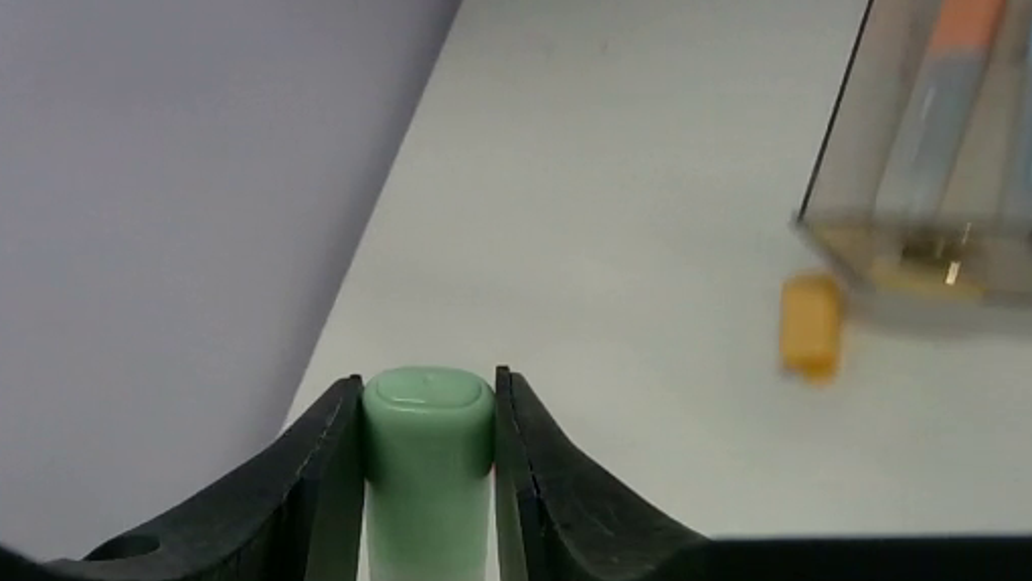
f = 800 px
Prompt: what length is the short yellow cap @ <812, 296>
Response: 4.7 cm

Prompt: Find the distance between the stubby green cap @ <430, 418> and the camera.
Response: 14.0 cm

